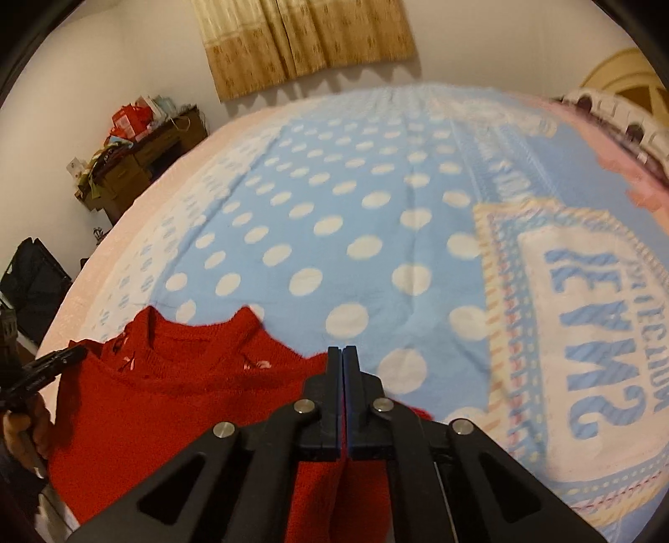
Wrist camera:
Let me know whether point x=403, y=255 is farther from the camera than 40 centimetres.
no
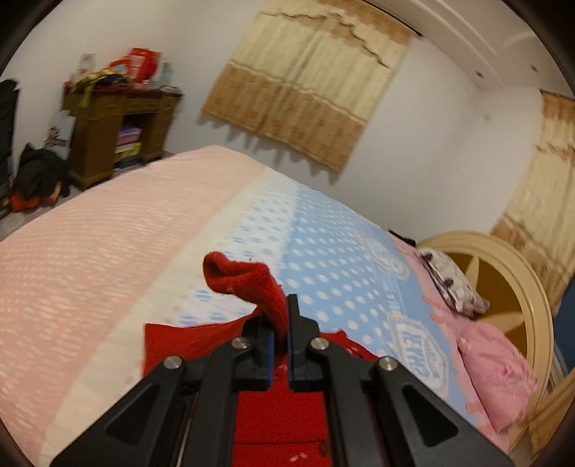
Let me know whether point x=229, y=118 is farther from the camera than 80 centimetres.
yes
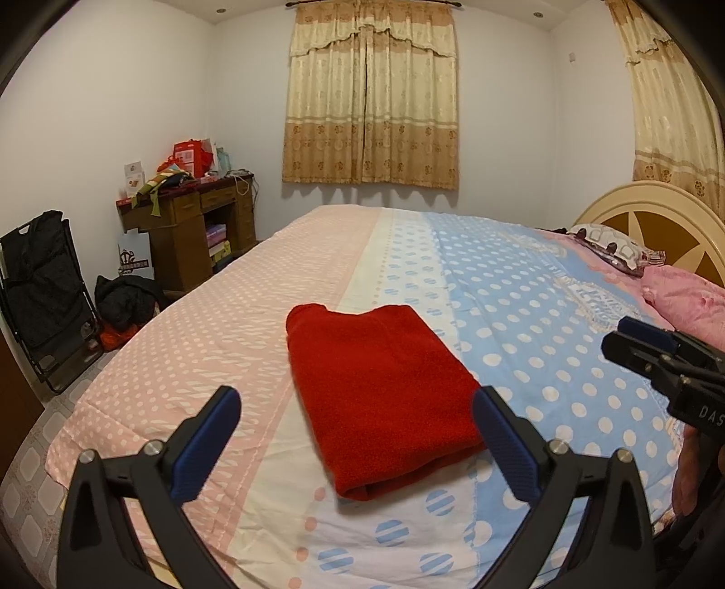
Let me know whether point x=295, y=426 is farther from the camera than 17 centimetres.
yes
